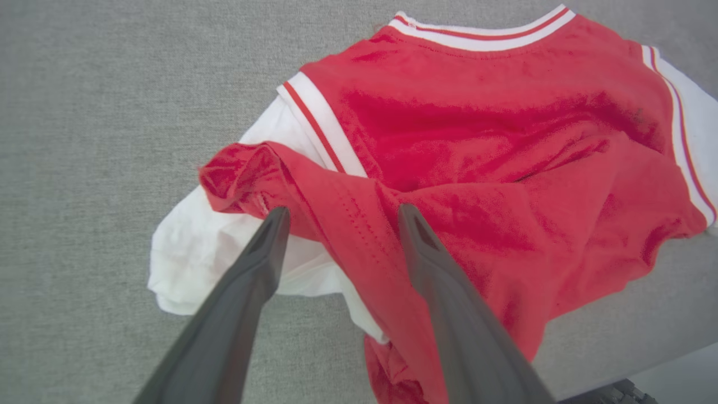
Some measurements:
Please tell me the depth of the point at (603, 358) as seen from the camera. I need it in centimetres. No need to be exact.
18 centimetres

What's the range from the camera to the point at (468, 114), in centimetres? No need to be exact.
17 centimetres

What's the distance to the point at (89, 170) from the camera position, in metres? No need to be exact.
0.14 metres

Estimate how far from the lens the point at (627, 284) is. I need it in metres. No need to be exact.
0.19 metres

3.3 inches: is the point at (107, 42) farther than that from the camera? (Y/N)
Y

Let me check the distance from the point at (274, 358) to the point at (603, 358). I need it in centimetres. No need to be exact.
22 centimetres

